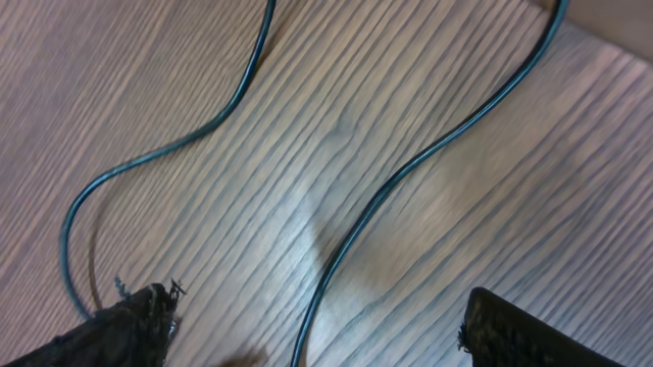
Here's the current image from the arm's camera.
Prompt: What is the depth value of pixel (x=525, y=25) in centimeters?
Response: Depth: 17.8cm.

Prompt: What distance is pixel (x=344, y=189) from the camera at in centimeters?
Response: Approximately 19.6cm.

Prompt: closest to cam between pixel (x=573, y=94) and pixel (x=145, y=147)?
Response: That's pixel (x=573, y=94).

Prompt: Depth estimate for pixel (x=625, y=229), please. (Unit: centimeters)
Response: 16.4cm or so.

